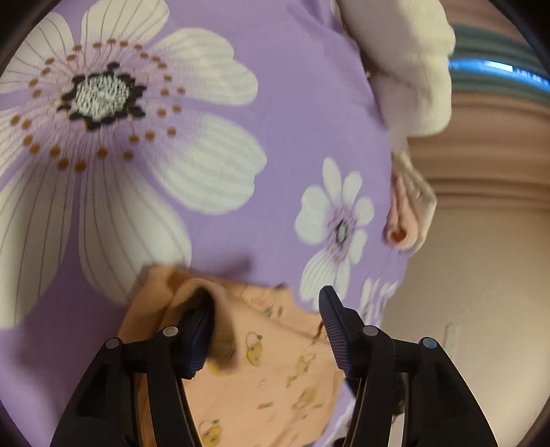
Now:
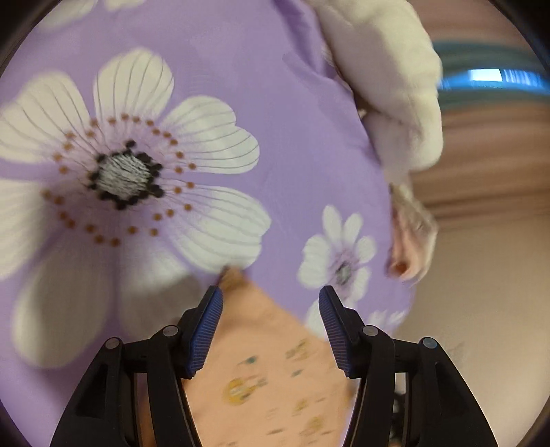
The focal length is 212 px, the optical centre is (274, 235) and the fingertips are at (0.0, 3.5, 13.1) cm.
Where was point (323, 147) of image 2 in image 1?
[326, 98]
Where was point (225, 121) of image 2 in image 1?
[222, 53]
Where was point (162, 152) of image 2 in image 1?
[148, 75]
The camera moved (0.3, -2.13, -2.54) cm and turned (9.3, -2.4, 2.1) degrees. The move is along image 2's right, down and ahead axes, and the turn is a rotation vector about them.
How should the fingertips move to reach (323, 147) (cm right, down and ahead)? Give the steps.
Match in image 1: (326, 98)
Lens distortion: too large to triangulate
Depth by eye ≈ 30.8 cm
Right of the camera ≈ 7.8 cm
Down from the camera ≈ -13.9 cm
Offset = (right, down, depth) - fingertips = (7.8, -13.9, 30.8) - (0.0, 3.5, 13.1) = (7.8, -17.4, 17.7) cm
Between the fingers? no
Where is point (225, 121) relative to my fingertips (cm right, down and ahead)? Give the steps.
Match in image 1: (222, 53)
Lens distortion: too large to triangulate
Depth by eye ≈ 17.4 cm
Right of the camera ≈ -4.6 cm
Down from the camera ≈ -10.7 cm
Offset = (right, down, depth) - fingertips = (-4.6, -10.7, 17.4) - (0.0, 3.5, 13.1) = (-4.6, -14.2, 4.3) cm
Between the fingers? no
